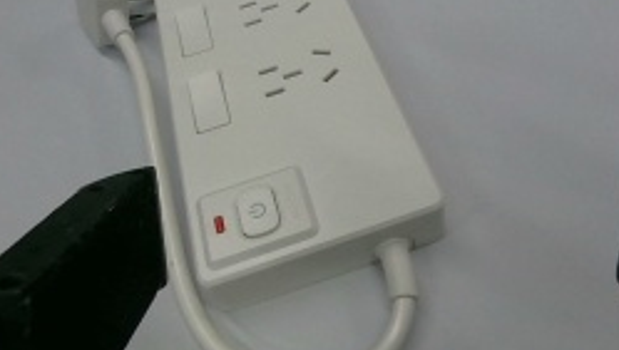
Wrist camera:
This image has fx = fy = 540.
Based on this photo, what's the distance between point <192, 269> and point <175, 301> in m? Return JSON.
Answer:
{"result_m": 0.013}
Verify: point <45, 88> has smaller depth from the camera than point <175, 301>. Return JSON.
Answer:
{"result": false}
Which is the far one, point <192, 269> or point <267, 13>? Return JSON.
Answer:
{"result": "point <267, 13>"}
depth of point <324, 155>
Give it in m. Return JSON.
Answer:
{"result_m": 0.194}
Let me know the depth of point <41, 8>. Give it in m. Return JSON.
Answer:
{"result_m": 0.317}
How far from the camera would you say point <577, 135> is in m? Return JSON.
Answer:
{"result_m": 0.207}
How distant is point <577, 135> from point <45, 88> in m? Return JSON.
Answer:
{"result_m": 0.250}
